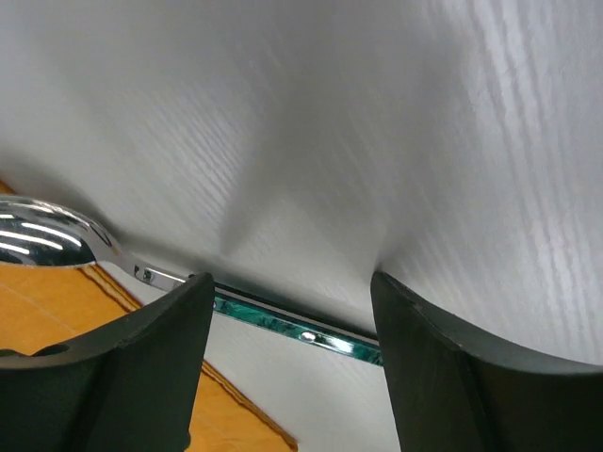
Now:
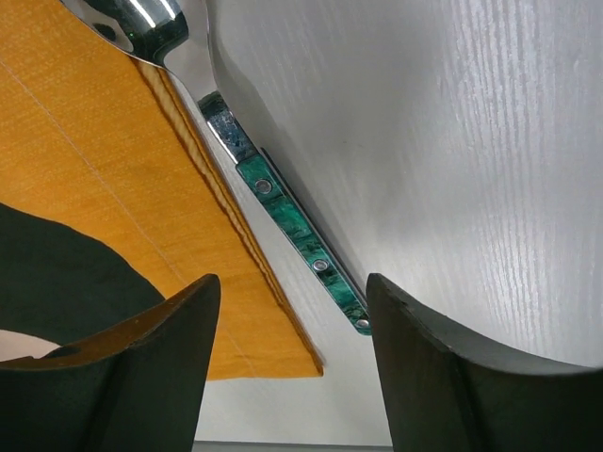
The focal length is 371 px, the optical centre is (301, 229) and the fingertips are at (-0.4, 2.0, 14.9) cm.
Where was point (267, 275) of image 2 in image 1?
[223, 385]
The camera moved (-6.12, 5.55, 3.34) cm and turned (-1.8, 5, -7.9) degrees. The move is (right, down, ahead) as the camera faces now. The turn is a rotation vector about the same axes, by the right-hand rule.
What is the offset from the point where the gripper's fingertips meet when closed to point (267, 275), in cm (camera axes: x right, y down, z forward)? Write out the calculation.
Match in image 1: (223, 385)
Lens distortion: small
With the camera's turn undone = (223, 385) rotated by (1.8, -5, 7.9) degrees = (169, 361)
Shift in x = 169 - 267 = -98 px
Pixels from centre = 169 - 301 = -132 px
Depth = (focal length · move right - pixels from centre · move ahead) / shift = (371 · (-6.12) - (-132) · 3.34) / (-98) = (-2270.52 - (-440.88)) / (-98) = -1829.64 / (-98) = 18.7 cm
Right of the camera = (x - centre x) · depth / focal length = (267 - 301) · 18.7 / 371 = -1.7 cm
Down from the camera = (y - centre y) · depth / focal length = (275 - 229) · 18.7 / 371 = 2.3 cm
Offset = (right, down, depth) - fingertips = (-1.7, 2.3, 18.7) - (-0.4, 2.0, 14.9) = (-1.3, 0.3, 3.8) cm
Between the fingers? no
